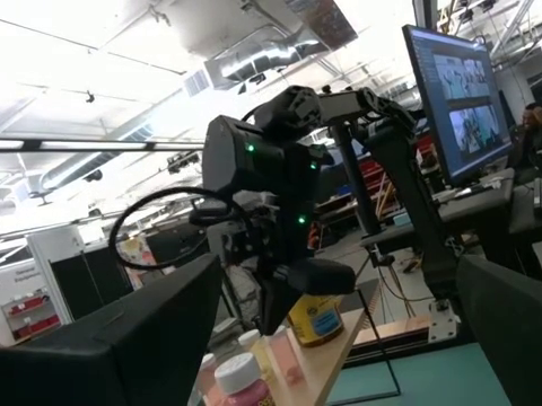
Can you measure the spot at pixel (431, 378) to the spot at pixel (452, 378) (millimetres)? 34 millimetres
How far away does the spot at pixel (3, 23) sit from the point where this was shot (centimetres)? 220.7 centimetres
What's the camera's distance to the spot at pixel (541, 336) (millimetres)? 68 millimetres
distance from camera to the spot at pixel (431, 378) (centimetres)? 56.5 centimetres
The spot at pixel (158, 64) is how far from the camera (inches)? 120.0 inches
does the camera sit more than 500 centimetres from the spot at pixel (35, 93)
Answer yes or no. no
